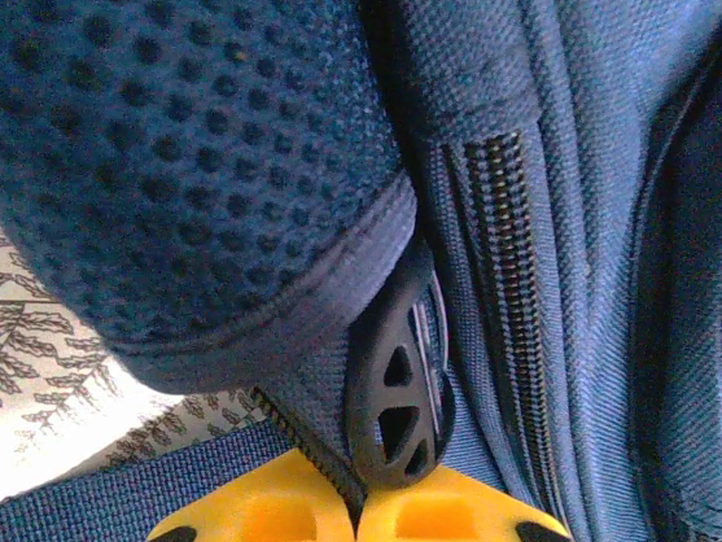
(1) distance from camera to pixel [246, 540] (centimetres)?
Solution: 6.6 cm
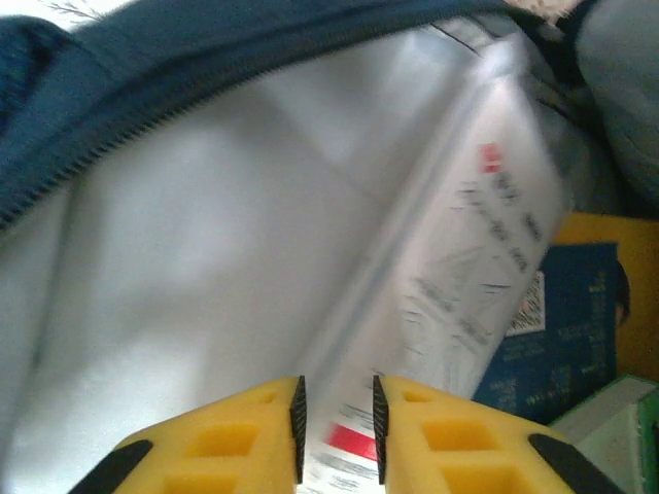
(2) distance from camera to pixel [406, 413] (centimetres)?
Solution: 7.2 cm
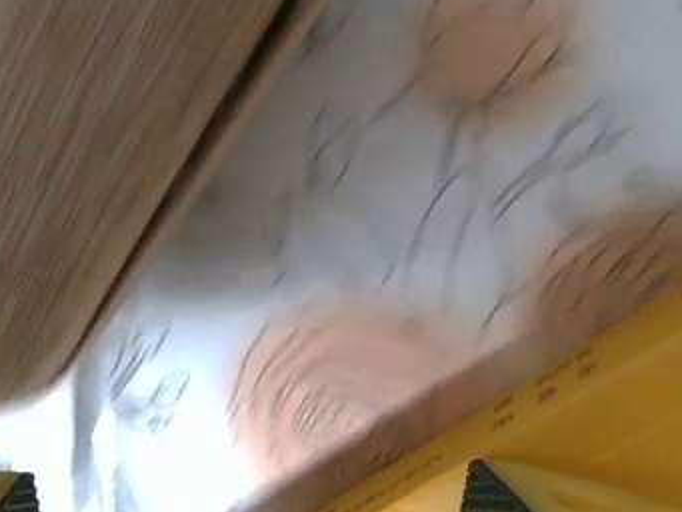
(3) distance from camera to pixel [577, 117] (centimetres)?
Solution: 9.7 cm
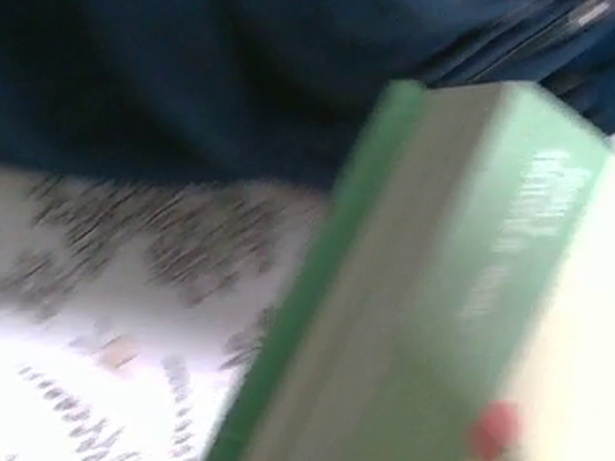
(4) distance from camera to pixel [334, 404] (centimetres)?
Solution: 9.0 cm
